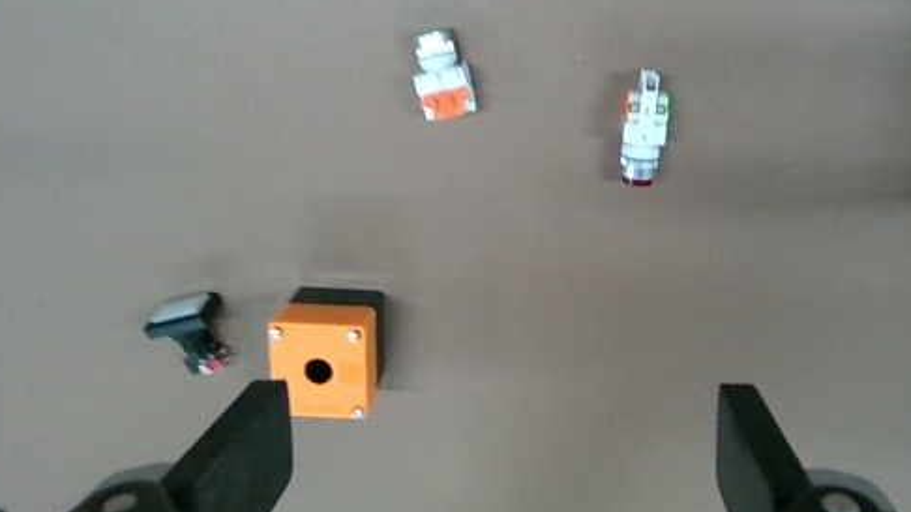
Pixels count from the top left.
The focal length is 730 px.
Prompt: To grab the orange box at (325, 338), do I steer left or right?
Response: Left.

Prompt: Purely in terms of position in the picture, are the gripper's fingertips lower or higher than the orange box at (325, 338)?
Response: Lower.

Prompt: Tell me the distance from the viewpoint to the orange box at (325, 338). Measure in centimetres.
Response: 53.1 cm.

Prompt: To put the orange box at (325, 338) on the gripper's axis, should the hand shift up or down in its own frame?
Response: Down.

